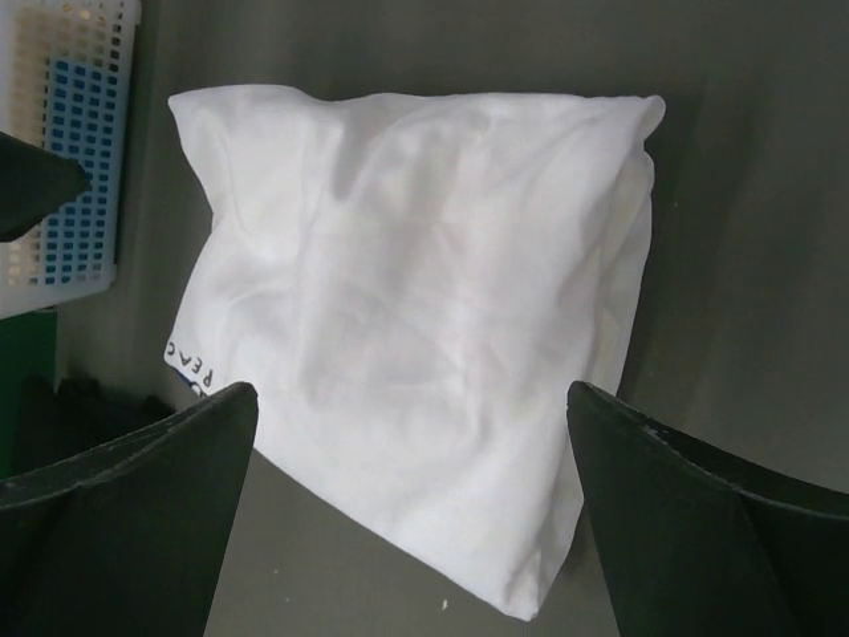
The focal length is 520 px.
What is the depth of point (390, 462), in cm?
24.1
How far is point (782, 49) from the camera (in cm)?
18.1
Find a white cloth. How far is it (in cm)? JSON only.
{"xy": [419, 264], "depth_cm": 22.2}
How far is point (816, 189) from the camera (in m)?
0.177
